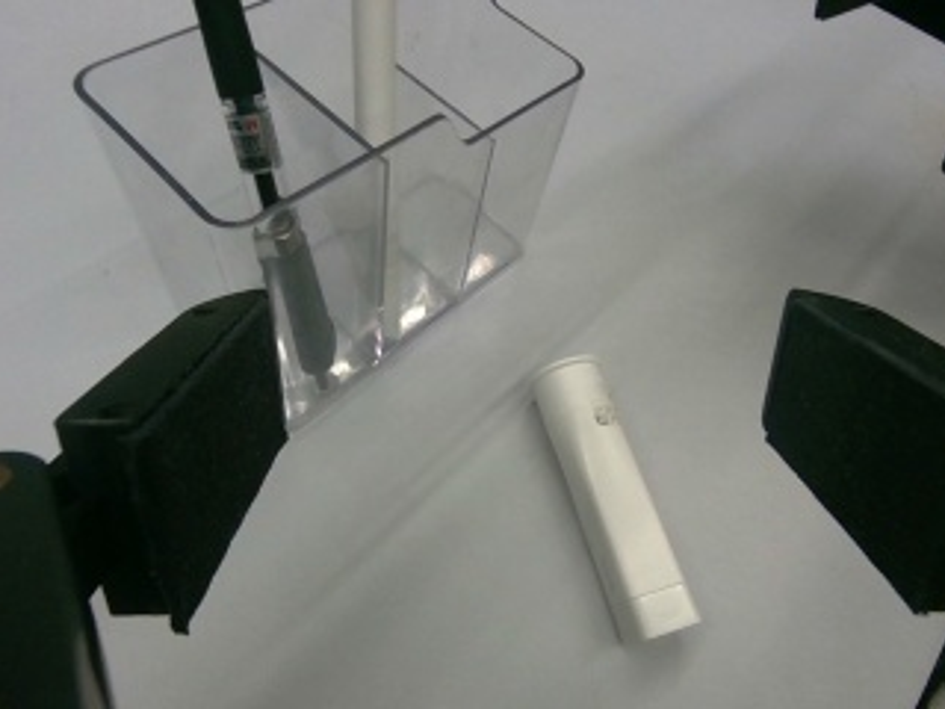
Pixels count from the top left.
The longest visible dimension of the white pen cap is 9 cm.
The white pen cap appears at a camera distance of 20 cm.
